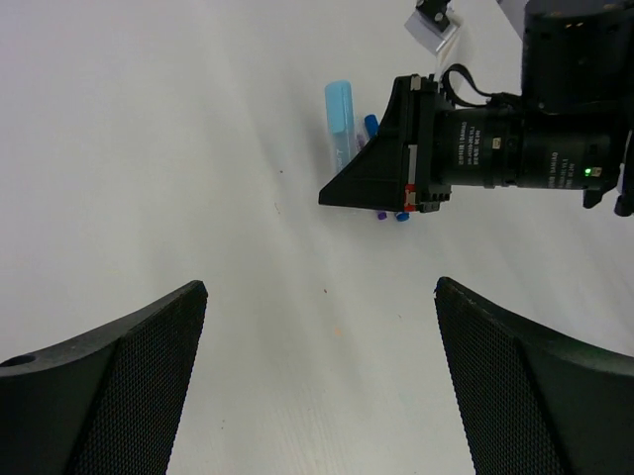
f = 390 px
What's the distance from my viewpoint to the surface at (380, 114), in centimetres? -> 50.7 centimetres
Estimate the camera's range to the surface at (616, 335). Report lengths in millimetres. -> 491 millimetres
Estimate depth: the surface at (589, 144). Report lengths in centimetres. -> 23.2 centimetres
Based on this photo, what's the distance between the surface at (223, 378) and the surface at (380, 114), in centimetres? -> 37.2 centimetres
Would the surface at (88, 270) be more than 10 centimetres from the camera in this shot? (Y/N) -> Y
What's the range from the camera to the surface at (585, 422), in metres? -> 0.064 metres
